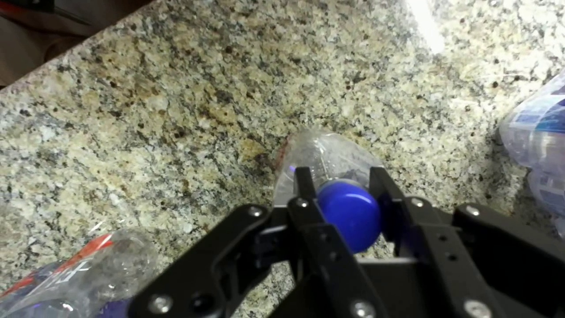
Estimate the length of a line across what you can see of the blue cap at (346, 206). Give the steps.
Physical span: about 3.3 cm
Edge pixels: (327, 183), (375, 239)
Span in the image = sqrt((375 - 327)^2 + (239 - 183)^2) = 74 px
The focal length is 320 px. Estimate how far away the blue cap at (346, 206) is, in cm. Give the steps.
Depth = focal length * physical span / span in the image = 320 * 3.3 / 74 = 14.3 cm
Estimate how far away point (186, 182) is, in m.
0.317
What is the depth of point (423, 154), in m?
0.339
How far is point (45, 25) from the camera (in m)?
1.057
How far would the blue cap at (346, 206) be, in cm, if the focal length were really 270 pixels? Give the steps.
Depth = focal length * physical span / span in the image = 270 * 3.3 / 74 = 12.0 cm
